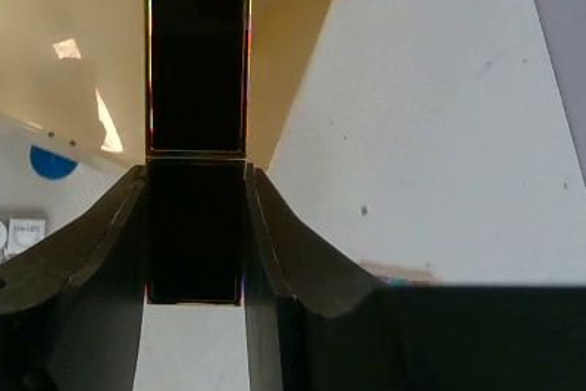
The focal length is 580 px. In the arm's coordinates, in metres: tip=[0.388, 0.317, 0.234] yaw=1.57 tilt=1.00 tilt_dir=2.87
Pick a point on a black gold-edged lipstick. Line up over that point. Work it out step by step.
Black gold-edged lipstick: pixel (197, 68)
Going straight down, the gripper lands at: (197, 177)
Offset right in the image ≈ -0.010 m
Offset up in the image ≈ 0.025 m
Image right, in the arm's axes = (cos(yaw), sin(yaw)) = (cos(1.57), sin(1.57)) = (0.001, 1.000)
Image up, in the arm's axes = (-sin(yaw), cos(yaw)) = (-1.000, 0.001)
Move = offset right × image right + offset up × image up = -0.010 × (0.001, 1.000) + 0.025 × (-1.000, 0.001) = (-0.025, -0.010) m
Goal = tip + move = (0.388, 0.317) + (-0.025, -0.010) = (0.363, 0.307) m
Distance to move = √((-0.025)² + (-0.010)²) = 0.027 m
Lined up before moving (within 0.02 m)? 0.027 ≥ 0.02, so no
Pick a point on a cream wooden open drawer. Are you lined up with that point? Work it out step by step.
Cream wooden open drawer: pixel (31, 2)
Going straight down, the gripper lands at: (197, 177)
Offset right in the image ≈ -0.035 m
Offset up in the image ≈ 0.071 m
Image right, in the arm's axes = (cos(yaw), sin(yaw)) = (cos(1.57), sin(1.57)) = (0.001, 1.000)
Image up, in the arm's axes = (-sin(yaw), cos(yaw)) = (-1.000, 0.001)
Move = offset right × image right + offset up × image up = -0.035 × (0.001, 1.000) + 0.071 × (-1.000, 0.001) = (-0.071, -0.035) m
Goal = tip + move = (0.388, 0.317) + (-0.071, -0.035) = (0.317, 0.282) m
Distance to move = √((-0.071)² + (-0.035)²) = 0.079 m
Lined up (within 0.02 m)? 0.079 ≥ 0.02, so no
